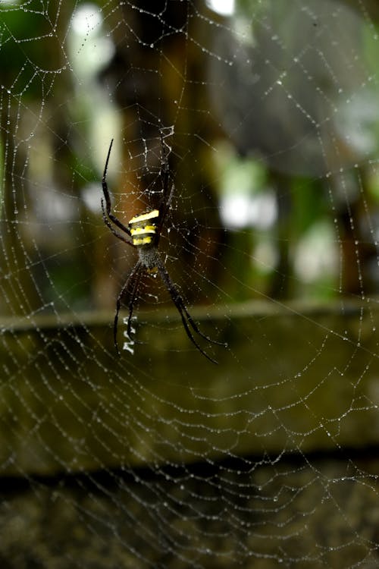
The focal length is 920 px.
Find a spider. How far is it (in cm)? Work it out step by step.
Pixel: (147, 252)
Endpoints: (111, 143), (211, 361)
Span in pixels = √((211 − 111)² + (361 − 143)²) = 240 px
Actual span ≈ 6.0 cm
Depth = focal length × actual span / span in pixels = 920 × 6.0 / 240 = 23.0 cm
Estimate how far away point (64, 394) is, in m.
0.231
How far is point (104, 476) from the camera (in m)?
0.234
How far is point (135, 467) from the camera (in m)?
0.230
